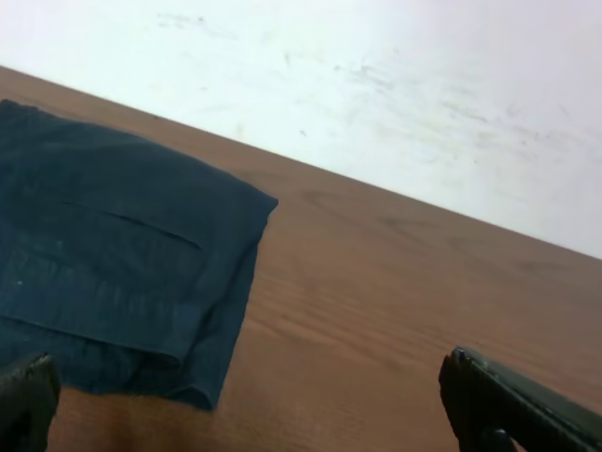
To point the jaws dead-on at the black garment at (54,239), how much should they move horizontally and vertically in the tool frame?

Left: 130 mm, then down: 54 mm

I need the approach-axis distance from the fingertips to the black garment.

168 mm

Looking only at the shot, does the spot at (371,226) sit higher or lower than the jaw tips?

Higher

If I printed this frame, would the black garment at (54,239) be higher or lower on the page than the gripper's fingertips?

Higher

